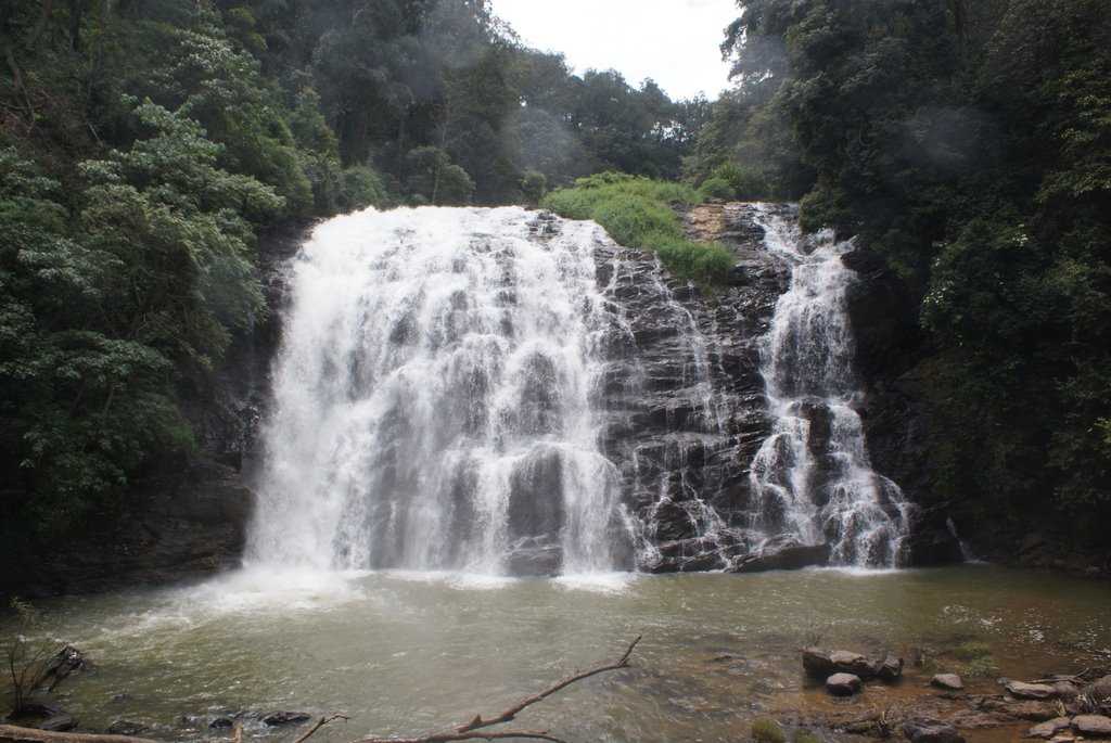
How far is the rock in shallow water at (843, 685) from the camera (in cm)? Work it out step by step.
Edges: (825, 684), (862, 684)
Real span ≈ 35.1 cm
Span in pixels = 862 - 825 = 37 px
Focal length ≈ 780 px
Depth = focal length * real span / span in pixels = 780 * 35.1 / 37 = 739.9 cm
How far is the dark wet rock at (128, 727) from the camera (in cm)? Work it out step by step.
Edges: (110, 724), (148, 731)
Real span ≈ 33.1 cm
Span in pixels = sqrt((148 - 110)^2 + (731 - 724)^2) = 39 px
Depth = focal length * real span / span in pixels = 780 * 33.1 / 39 = 662.0 cm
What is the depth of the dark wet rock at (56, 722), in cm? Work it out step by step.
Edges: (39, 724), (78, 723)
Real span ≈ 33.2 cm
Span in pixels = sqrt((78 - 39)^2 + (724 - 723)^2) = 39 px
Depth = focal length * real span / span in pixels = 780 * 33.2 / 39 = 664.0 cm
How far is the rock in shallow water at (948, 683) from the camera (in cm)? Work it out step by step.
Edges: (929, 680), (963, 682)
Real span ≈ 32.2 cm
Span in pixels = sqrt((963 - 929)^2 + (682 - 680)^2) = 34 px
Depth = focal length * real span / span in pixels = 780 * 32.2 / 34 = 738.7 cm
